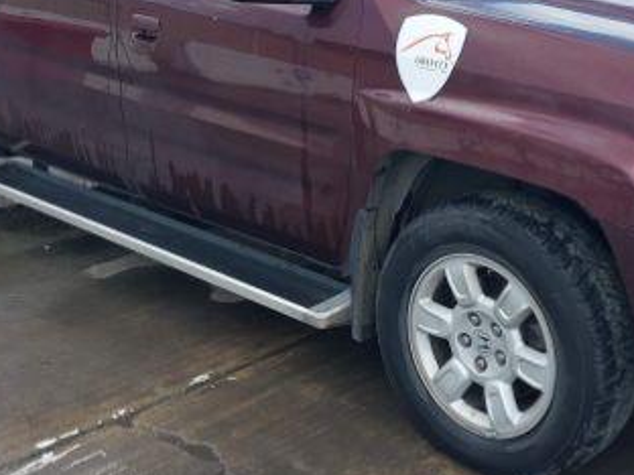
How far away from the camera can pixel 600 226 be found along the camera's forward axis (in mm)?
2808

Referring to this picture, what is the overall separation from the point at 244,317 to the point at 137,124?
897 mm

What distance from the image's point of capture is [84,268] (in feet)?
16.6

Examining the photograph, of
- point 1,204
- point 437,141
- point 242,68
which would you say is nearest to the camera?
point 437,141

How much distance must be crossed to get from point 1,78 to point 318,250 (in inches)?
75.9

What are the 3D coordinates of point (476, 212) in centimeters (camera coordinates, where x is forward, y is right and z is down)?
(304, 44, -7)

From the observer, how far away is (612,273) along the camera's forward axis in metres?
2.87

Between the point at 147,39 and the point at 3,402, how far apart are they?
4.35 ft

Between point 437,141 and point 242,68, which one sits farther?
point 242,68

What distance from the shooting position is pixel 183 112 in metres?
3.89

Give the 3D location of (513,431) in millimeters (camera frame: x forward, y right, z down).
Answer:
(3154, 560, 553)

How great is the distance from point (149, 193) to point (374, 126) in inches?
52.6

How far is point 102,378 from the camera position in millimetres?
3997

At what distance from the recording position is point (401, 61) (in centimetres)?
315

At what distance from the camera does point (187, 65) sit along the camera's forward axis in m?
3.81

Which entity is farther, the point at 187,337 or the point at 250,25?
the point at 187,337

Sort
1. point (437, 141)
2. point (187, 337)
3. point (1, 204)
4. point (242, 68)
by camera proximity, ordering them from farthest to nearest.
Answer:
1. point (1, 204)
2. point (187, 337)
3. point (242, 68)
4. point (437, 141)

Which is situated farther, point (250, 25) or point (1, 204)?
point (1, 204)

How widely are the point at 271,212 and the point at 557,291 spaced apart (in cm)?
120

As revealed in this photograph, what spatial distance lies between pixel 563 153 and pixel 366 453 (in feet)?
3.97

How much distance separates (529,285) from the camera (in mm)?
2934

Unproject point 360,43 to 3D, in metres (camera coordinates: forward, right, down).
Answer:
(3.25, 0.13, -0.58)

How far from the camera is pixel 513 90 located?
2.89m
